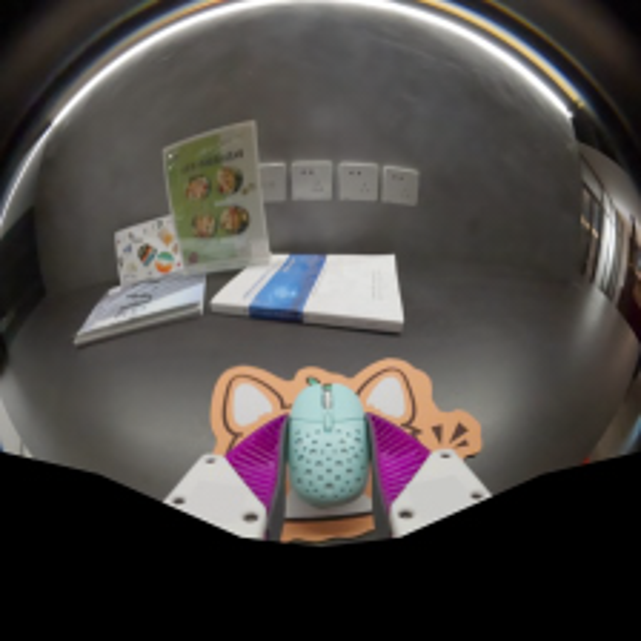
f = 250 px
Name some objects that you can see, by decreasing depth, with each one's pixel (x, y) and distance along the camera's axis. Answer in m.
- white booklet: [150, 250]; 0.505 m
- white wall socket: [399, 184]; 0.503 m
- white wall socket: [359, 181]; 0.500 m
- white wall socket: [310, 178]; 0.492 m
- white wall socket: [273, 175]; 0.483 m
- white booklet: [339, 290]; 0.405 m
- white booklet: [124, 310]; 0.386 m
- orange cat-shaped mouse pad: [244, 399]; 0.245 m

